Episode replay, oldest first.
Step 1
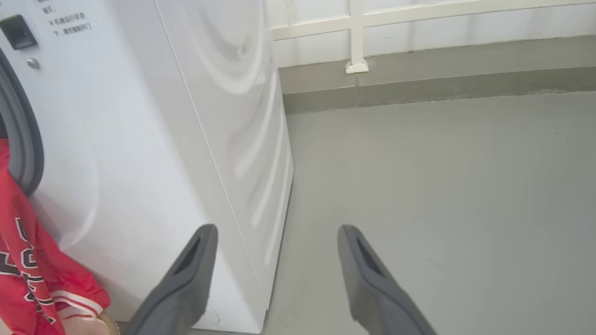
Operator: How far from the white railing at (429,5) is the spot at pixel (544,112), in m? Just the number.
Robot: 0.40
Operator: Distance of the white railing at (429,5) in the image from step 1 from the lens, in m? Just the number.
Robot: 0.87
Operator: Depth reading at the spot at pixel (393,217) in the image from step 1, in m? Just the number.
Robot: 0.60
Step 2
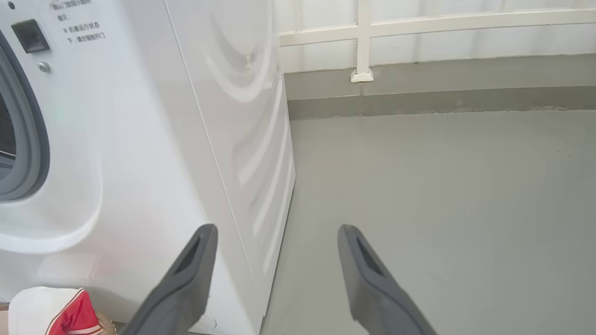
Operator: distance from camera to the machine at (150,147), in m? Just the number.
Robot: 0.22
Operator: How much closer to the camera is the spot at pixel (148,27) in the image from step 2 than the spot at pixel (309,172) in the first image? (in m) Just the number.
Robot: 0.54
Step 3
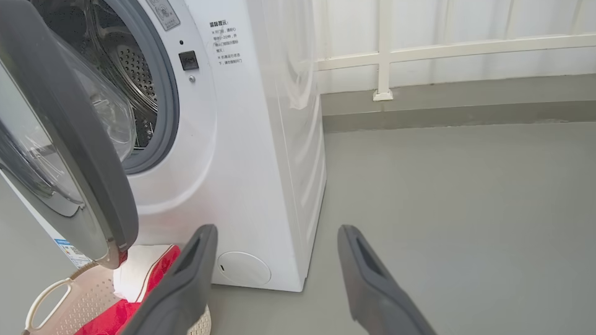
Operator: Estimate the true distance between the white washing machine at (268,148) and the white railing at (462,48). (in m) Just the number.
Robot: 0.92
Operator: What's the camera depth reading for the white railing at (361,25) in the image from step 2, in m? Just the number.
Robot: 0.87
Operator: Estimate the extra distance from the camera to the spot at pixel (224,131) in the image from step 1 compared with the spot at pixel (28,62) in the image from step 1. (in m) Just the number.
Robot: 0.11
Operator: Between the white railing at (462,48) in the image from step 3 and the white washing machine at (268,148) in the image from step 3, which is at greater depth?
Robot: white railing
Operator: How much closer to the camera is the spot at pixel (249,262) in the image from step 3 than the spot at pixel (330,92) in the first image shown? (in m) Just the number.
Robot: 0.38
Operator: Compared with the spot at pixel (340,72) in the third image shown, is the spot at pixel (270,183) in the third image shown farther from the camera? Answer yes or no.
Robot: No.
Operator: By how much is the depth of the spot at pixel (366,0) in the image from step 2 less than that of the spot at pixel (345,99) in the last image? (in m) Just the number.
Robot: 0.32
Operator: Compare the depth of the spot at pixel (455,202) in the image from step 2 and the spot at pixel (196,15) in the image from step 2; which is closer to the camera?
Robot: spot at pixel (196,15) in the image from step 2
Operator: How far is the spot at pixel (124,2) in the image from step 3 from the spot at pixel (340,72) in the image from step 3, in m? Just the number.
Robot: 0.90
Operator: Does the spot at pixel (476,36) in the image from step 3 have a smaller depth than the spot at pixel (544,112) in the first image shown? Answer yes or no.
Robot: No.
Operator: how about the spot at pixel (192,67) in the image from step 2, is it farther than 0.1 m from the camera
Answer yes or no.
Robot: Yes.
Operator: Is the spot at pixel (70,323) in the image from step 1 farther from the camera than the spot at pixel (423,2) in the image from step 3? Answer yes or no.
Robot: No.
